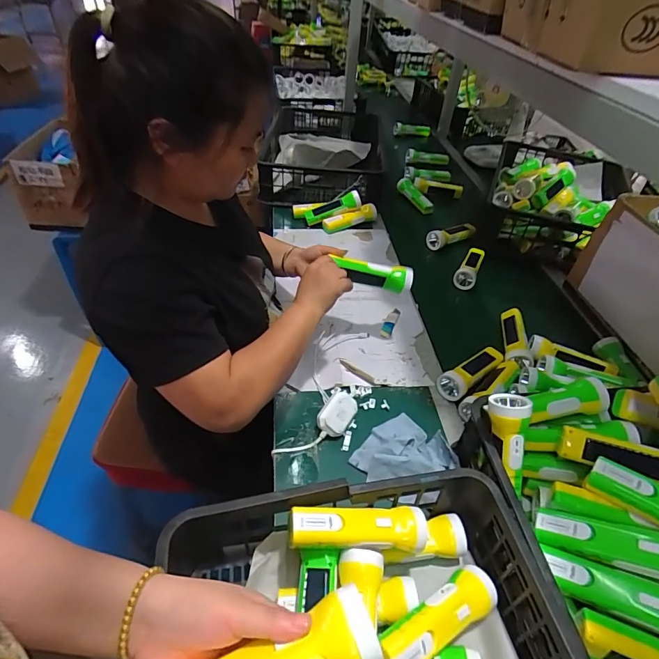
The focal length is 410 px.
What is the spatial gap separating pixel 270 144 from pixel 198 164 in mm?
1110

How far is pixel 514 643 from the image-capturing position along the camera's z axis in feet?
1.54

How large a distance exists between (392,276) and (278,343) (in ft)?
0.99

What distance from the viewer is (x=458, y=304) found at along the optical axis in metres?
1.05

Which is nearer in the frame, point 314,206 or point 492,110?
point 314,206

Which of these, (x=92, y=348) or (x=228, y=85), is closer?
(x=228, y=85)

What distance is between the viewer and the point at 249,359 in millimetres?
579

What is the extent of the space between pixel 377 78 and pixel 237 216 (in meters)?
2.04

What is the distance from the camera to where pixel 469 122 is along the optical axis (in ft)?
5.94

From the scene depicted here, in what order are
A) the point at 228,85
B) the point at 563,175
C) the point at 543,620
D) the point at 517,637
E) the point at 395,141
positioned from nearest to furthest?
the point at 543,620
the point at 517,637
the point at 228,85
the point at 563,175
the point at 395,141

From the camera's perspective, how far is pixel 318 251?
81.5cm

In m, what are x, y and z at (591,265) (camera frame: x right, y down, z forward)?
(0.627, -0.153, 0.973)

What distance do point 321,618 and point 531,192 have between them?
112.6 centimetres

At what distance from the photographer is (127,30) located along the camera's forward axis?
20.34 inches

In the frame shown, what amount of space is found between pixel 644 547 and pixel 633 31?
0.52 metres

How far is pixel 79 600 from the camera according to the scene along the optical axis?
29.7 centimetres

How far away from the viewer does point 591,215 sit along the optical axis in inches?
45.19

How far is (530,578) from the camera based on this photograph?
448mm

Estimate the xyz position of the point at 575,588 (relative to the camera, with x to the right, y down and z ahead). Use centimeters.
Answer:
(27.5, 28.9, 45.4)

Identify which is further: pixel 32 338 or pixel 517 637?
pixel 32 338

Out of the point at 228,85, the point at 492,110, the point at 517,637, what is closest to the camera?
the point at 517,637

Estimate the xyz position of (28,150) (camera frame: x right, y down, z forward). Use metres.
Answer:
(-1.185, -0.707, 1.600)

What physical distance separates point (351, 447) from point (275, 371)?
0.694 feet
